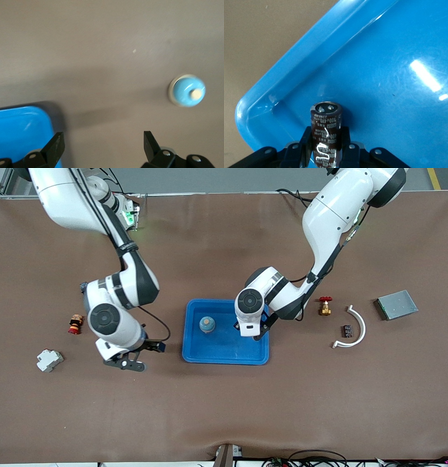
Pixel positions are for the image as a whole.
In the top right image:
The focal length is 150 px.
Euclidean the capacitor @ (x=326, y=124)–pixel (x=337, y=63) (inches):
2.2
the capacitor @ (x=326, y=124) distance to camera (inches):
5.2
sensor-to-pixel (x=246, y=42) distance (inches):
6.3
3D distance between pixel (x=246, y=42) and pixel (x=350, y=80) (inches):
4.7
pixel (x=330, y=160) to pixel (x=378, y=81) straight line (inches):
3.4
depth difference (pixel (x=358, y=50) farther than pixel (x=360, y=154)) (inches):
0.9
distance from pixel (x=360, y=154) to pixel (x=358, y=50) (inches):
3.4
